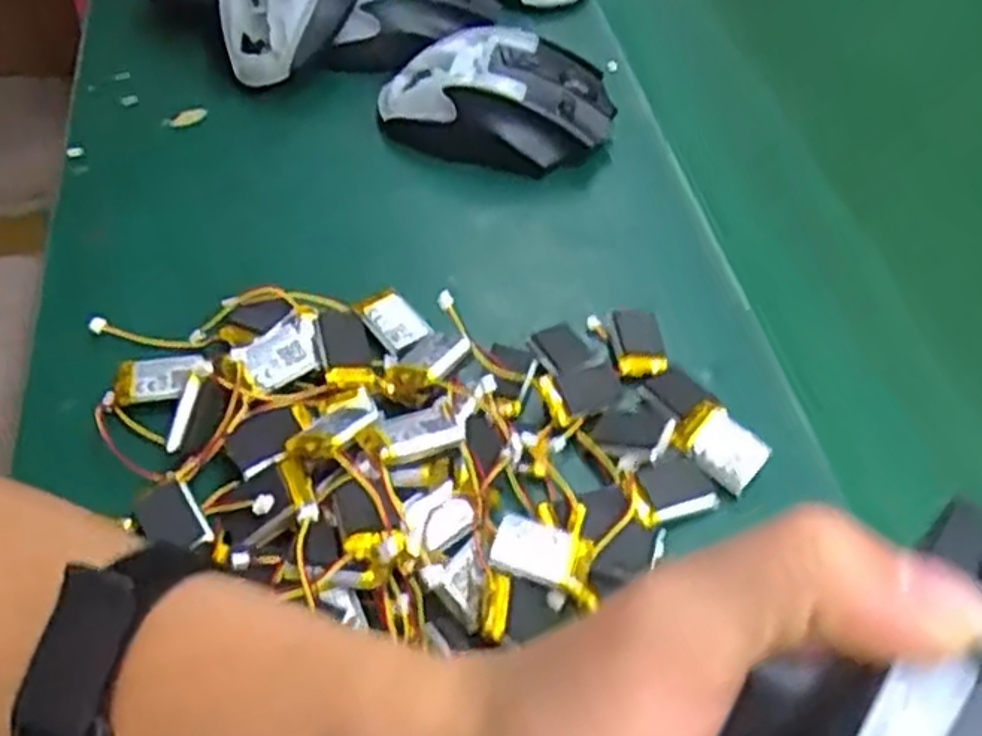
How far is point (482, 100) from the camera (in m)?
0.45
